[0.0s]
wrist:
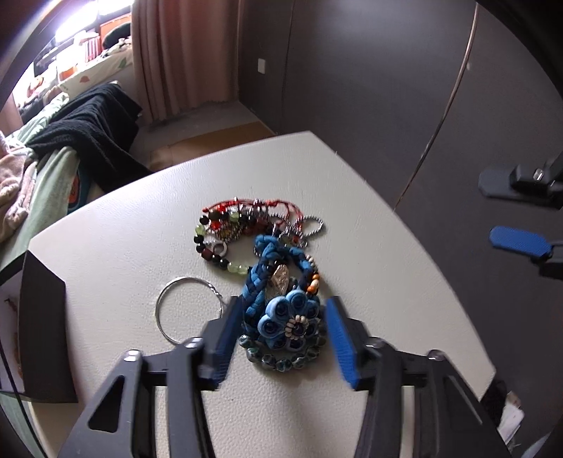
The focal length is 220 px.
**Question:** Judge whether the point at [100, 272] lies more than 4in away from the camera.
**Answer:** Yes

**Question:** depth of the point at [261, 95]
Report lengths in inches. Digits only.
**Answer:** 40.6

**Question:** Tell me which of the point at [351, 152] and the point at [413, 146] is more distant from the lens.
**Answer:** point at [351, 152]

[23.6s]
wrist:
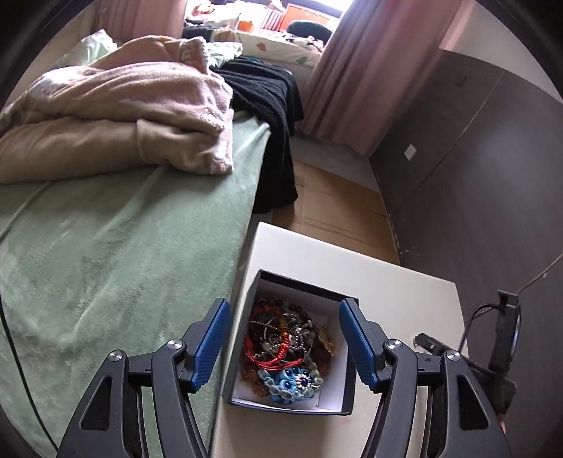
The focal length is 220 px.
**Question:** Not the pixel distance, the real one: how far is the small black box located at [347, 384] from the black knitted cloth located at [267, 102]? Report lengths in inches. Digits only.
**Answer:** 24.4

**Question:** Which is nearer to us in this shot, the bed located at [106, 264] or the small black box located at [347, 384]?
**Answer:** small black box

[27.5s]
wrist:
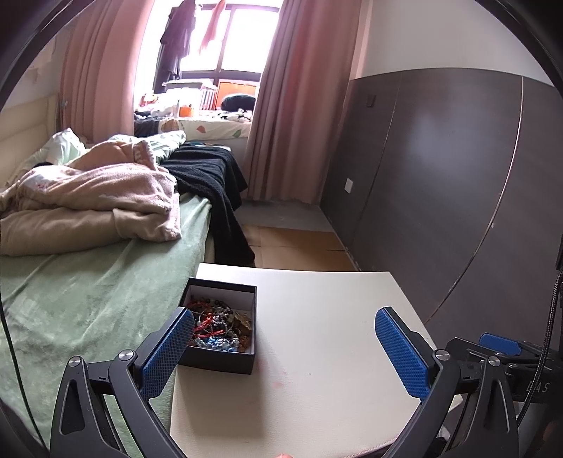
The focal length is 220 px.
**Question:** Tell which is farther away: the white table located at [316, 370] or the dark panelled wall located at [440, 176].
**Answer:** dark panelled wall

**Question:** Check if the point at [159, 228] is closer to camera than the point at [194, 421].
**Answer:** No

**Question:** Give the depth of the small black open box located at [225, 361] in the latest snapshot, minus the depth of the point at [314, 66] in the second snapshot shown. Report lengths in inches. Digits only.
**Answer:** -33.4

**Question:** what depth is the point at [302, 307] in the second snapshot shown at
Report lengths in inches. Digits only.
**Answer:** 8.7

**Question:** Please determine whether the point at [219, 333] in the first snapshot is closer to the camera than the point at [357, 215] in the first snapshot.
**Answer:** Yes

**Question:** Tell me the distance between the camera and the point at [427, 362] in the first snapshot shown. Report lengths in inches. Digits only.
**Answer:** 2.4

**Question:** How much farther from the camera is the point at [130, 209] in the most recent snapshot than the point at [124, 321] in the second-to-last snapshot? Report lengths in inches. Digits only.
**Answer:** 9.5

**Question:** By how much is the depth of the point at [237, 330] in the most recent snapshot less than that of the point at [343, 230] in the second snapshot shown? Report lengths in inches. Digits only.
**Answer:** 28.6

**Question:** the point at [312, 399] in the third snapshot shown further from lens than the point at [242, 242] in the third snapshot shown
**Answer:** No

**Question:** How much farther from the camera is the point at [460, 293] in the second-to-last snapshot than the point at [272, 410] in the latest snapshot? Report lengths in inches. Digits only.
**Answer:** 15.7

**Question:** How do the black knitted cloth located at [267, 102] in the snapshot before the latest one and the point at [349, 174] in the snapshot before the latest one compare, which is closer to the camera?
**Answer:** black knitted cloth located at [267, 102] in the snapshot before the latest one

